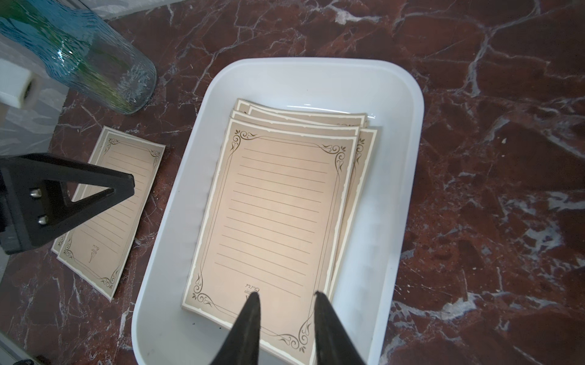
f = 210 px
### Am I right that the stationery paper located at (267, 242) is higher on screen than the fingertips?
yes

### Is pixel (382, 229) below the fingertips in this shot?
no

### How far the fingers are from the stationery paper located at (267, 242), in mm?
180

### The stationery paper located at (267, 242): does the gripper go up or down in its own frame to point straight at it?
down

